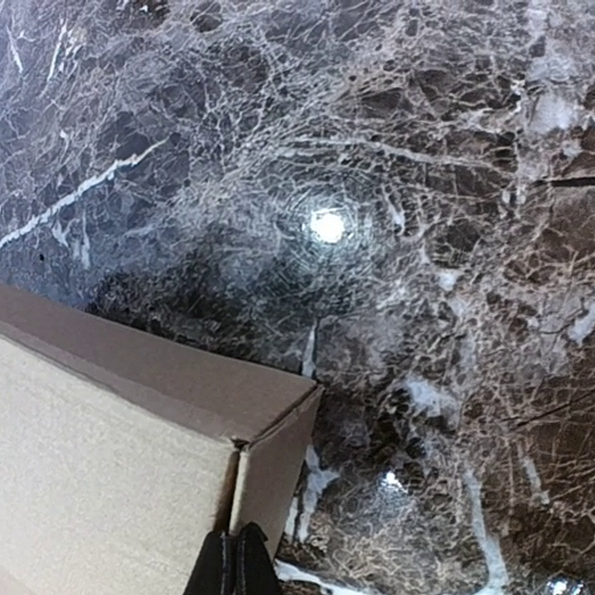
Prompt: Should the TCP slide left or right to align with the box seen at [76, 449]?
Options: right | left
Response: left

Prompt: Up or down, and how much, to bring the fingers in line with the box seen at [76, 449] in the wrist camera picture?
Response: 0.5 inches up

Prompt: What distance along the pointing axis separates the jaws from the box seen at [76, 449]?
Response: 0.8 inches

